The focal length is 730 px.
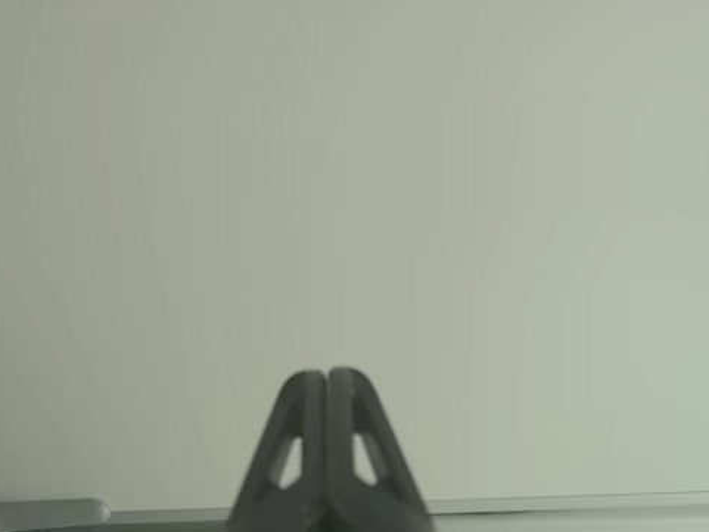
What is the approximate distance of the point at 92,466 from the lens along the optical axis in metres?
0.85

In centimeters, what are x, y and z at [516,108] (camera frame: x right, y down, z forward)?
(14.4, -13.9, 65.8)

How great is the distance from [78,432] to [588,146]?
636 millimetres

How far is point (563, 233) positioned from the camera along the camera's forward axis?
2.359 feet

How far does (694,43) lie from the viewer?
2.081 feet

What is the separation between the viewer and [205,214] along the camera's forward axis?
697mm

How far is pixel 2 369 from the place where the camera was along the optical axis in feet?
2.56

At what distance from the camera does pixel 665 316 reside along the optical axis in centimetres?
76.5

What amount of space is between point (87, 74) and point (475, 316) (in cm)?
43.6

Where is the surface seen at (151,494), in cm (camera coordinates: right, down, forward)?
(-25.5, 28.7, 88.1)

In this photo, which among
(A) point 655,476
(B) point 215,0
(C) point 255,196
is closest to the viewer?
(B) point 215,0

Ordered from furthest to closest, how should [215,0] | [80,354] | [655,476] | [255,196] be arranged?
[655,476] > [80,354] > [255,196] > [215,0]

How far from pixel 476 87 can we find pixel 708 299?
34.3 cm

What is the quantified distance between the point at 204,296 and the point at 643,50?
46.6 cm

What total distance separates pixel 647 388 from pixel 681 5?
408mm

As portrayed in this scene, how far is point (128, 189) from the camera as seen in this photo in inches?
26.85

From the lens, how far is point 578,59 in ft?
2.10

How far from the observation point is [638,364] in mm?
795

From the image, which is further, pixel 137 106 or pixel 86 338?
pixel 86 338

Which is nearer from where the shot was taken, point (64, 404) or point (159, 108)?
point (159, 108)

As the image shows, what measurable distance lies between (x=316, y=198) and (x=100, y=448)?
16.32 inches

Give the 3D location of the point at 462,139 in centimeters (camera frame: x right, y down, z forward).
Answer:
(9.8, -11.4, 67.0)

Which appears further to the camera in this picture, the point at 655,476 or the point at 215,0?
the point at 655,476
